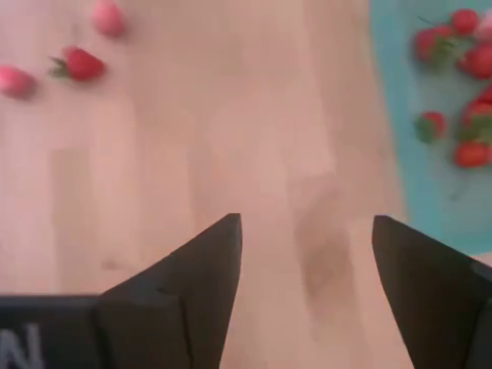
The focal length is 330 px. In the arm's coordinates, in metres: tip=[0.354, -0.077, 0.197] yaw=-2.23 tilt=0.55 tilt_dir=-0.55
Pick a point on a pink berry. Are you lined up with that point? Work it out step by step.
Pink berry: pixel (13, 81)
Going straight down, the gripper lands at: (302, 245)
Error right in the picture ≈ -0.283 m
Error up in the picture ≈ 0.158 m
Picture right, in the arm's axes = (cos(yaw), sin(yaw)) = (cos(-2.23), sin(-2.23)) = (-0.612, -0.790)
Picture up, in the arm's axes = (-sin(yaw), cos(yaw)) = (0.790, -0.612)
Move = error right × picture right + error up × picture up = -0.283 × (-0.612, -0.790) + 0.158 × (0.790, -0.612) = (0.298, 0.127) m
Target = tip + move = (0.354, -0.077) + (0.298, 0.127) = (0.652, 0.050) m
Length of the move = √(0.298² + 0.127²) = 0.324 m
Lined up (within 0.02 m)? 0.324 ≥ 0.02, so no
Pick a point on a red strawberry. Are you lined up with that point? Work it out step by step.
Red strawberry: pixel (82, 67)
Going straight down, the gripper lands at: (302, 245)
Error right in the picture ≈ -0.214 m
Error up in the picture ≈ 0.171 m
Picture right, in the arm's axes = (cos(yaw), sin(yaw)) = (cos(-2.23), sin(-2.23)) = (-0.612, -0.790)
Picture up, in the arm's axes = (-sin(yaw), cos(yaw)) = (0.790, -0.612)
Move = error right × picture right + error up × picture up = -0.214 × (-0.612, -0.790) + 0.171 × (0.790, -0.612) = (0.266, 0.064) m
Target = tip + move = (0.354, -0.077) + (0.266, 0.064) = (0.620, -0.013) m
Length of the move = √(0.266² + 0.064²) = 0.274 m
Lined up (within 0.02 m)? 0.274 ≥ 0.02, so no
